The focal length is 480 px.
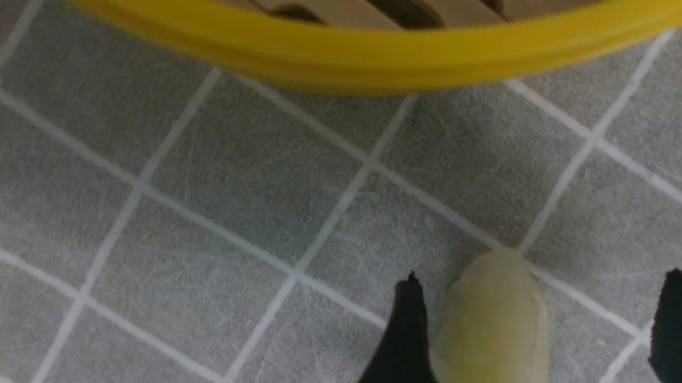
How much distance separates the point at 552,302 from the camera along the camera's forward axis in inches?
5.61

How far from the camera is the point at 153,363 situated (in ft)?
0.48

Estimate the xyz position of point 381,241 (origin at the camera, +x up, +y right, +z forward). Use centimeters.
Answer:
(-1.2, 0.9, 14.0)

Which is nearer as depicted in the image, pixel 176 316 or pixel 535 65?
pixel 535 65

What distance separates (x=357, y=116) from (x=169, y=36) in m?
0.07

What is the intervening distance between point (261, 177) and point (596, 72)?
9.7cm

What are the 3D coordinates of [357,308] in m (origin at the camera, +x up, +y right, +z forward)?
(-0.032, 0.002, 0.143)

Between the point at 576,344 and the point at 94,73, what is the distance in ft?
0.51

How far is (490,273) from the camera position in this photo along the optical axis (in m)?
0.14

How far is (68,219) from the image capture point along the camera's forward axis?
0.14 meters

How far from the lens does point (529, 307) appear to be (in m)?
0.14

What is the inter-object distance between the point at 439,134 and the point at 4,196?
0.12 meters

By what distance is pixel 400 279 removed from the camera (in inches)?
5.61

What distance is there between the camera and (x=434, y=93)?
0.13 m

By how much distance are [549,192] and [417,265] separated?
0.04m

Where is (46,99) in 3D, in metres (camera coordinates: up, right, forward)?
(0.027, -0.082, 0.131)

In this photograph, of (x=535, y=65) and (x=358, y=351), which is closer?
(x=535, y=65)

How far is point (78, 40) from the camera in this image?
0.420 ft

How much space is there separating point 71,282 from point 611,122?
0.16 m

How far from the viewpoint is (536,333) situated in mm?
136
